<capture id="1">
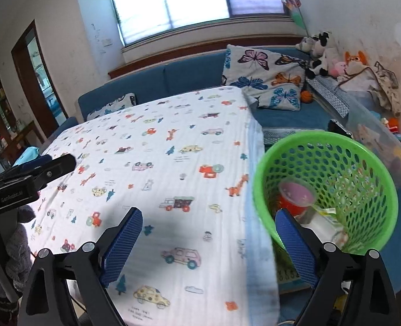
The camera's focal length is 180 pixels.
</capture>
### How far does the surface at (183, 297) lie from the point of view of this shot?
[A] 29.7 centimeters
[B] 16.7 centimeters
[B] 16.7 centimeters

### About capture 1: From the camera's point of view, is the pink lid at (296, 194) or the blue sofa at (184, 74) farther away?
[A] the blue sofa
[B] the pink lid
[A] the blue sofa

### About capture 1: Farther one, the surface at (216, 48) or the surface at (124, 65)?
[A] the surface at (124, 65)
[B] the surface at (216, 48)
[A] the surface at (124, 65)

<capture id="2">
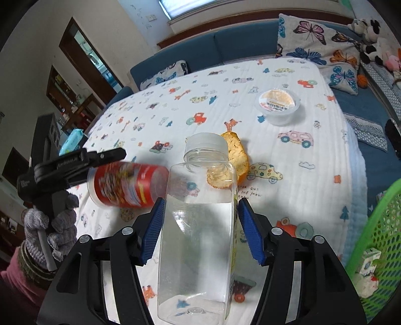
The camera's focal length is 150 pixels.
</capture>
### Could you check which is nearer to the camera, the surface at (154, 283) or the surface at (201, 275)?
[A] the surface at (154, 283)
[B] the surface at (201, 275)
[B] the surface at (201, 275)

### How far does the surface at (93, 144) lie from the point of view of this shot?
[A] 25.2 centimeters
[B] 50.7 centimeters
[B] 50.7 centimeters

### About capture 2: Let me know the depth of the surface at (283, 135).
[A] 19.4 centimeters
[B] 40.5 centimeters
[A] 19.4 centimeters

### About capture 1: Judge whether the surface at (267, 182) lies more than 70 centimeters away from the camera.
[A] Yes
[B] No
[B] No

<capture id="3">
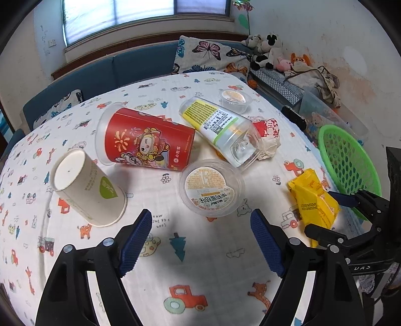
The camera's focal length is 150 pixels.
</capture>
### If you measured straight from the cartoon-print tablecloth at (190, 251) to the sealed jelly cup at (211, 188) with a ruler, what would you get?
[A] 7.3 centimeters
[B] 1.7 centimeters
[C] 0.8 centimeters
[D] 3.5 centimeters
[A] 7.3 centimeters

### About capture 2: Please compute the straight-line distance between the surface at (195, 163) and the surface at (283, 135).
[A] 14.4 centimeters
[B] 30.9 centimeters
[A] 14.4 centimeters

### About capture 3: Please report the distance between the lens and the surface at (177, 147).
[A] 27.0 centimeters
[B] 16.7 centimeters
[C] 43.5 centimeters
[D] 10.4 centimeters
[B] 16.7 centimeters

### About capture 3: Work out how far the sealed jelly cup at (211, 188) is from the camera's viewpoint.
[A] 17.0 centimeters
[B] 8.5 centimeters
[A] 17.0 centimeters

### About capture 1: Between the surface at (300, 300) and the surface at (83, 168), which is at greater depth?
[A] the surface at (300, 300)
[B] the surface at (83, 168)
[B] the surface at (83, 168)

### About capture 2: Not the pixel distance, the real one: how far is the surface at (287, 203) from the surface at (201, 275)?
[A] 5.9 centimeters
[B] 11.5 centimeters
[B] 11.5 centimeters

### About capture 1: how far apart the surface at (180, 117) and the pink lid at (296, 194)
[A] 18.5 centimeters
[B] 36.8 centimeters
[B] 36.8 centimeters

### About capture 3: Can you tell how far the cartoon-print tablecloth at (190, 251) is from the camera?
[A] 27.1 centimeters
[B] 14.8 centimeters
[B] 14.8 centimeters

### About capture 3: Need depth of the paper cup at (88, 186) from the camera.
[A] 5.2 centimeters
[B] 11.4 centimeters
[B] 11.4 centimeters

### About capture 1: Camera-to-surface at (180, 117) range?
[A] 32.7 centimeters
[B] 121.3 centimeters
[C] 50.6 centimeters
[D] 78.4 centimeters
[C] 50.6 centimeters

